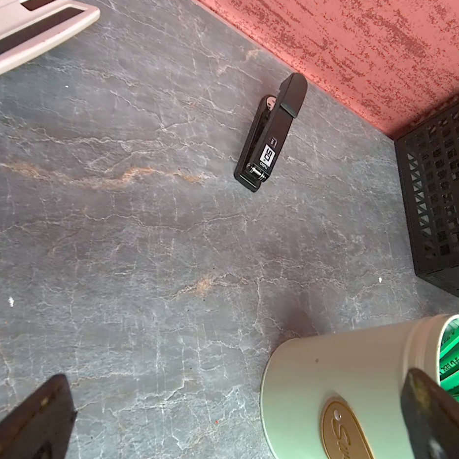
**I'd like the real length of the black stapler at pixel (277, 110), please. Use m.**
About 0.146 m

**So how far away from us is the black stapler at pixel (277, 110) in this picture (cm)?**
About 37.9 cm

